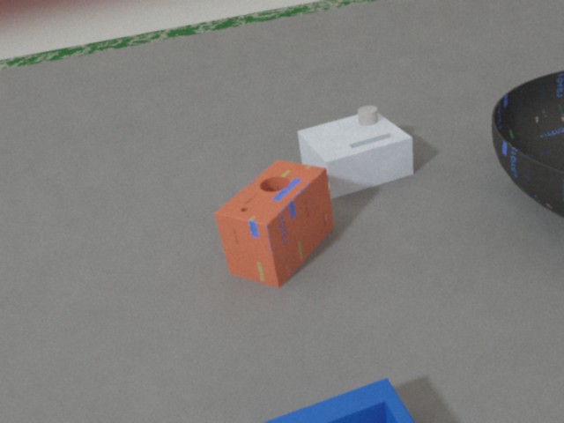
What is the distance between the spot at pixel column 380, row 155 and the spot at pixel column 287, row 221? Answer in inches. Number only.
4.2

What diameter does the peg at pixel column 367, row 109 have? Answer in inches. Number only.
0.6

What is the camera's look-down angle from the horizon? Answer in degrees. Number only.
32

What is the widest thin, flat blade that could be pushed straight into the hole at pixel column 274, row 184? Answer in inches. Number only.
0.7

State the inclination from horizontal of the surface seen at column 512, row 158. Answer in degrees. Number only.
86

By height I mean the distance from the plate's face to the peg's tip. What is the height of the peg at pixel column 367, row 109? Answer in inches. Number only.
0.4

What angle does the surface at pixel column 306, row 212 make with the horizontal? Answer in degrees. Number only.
90

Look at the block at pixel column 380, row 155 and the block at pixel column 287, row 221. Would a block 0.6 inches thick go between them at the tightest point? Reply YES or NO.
YES

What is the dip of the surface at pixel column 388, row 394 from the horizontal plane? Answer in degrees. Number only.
0

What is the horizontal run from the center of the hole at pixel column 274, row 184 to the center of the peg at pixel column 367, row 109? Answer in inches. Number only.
4.7

